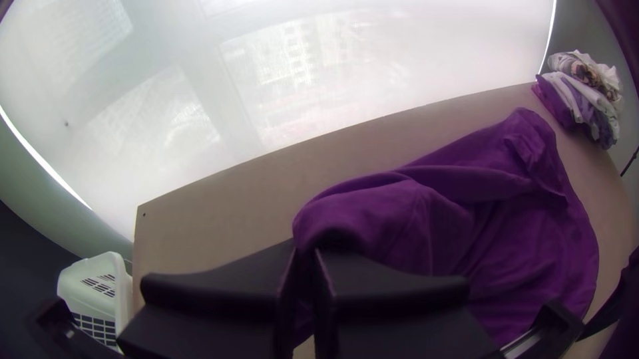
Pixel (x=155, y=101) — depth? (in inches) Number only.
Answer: 15.9
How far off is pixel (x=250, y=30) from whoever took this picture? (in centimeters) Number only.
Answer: 37.8
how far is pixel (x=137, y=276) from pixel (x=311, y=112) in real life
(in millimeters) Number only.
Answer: 508
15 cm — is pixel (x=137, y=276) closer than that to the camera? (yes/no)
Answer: no
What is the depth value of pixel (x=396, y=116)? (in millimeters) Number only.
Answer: 348
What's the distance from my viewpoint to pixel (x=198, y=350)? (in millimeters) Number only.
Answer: 30
